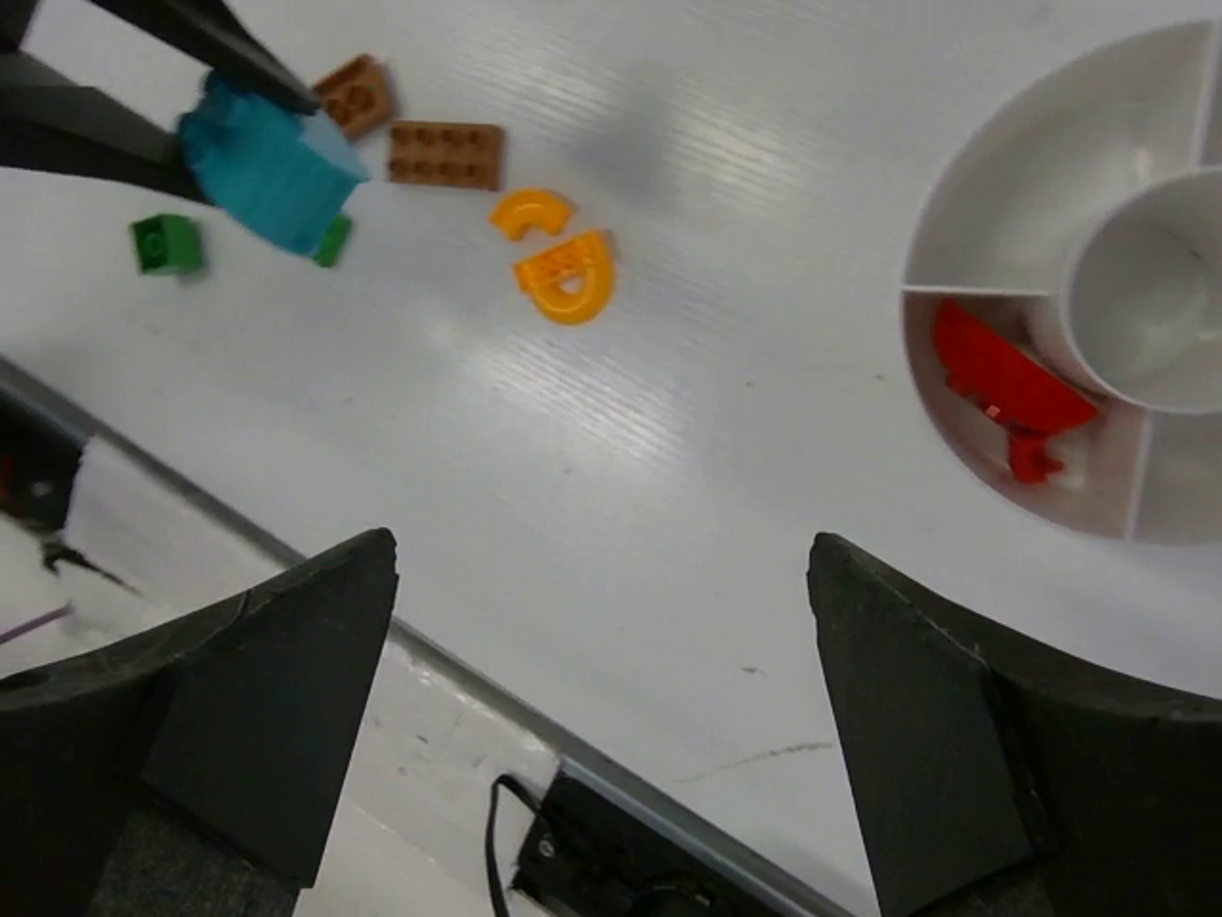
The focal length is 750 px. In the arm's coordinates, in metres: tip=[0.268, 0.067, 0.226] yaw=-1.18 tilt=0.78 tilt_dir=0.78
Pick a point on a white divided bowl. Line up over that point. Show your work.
White divided bowl: pixel (1104, 170)
Going straight down, the gripper lands at: (787, 422)
Gap right in the picture ≈ 0.117 m
Gap up in the picture ≈ 0.100 m
Picture right, in the arm's axes = (cos(yaw), sin(yaw)) = (cos(-1.18), sin(-1.18)) = (0.381, -0.925)
Picture up, in the arm's axes = (-sin(yaw), cos(yaw)) = (0.925, 0.381)
Move = gap right × picture right + gap up × picture up = 0.117 × (0.381, -0.925) + 0.100 × (0.925, 0.381) = (0.137, -0.070) m
New position = tip + move = (0.268, 0.067) + (0.137, -0.070) = (0.405, -0.003) m
Length of the move = √(0.137² + (-0.070)²) = 0.154 m
Lined up already (within 0.02 m)? 0.154 ≥ 0.02, so no
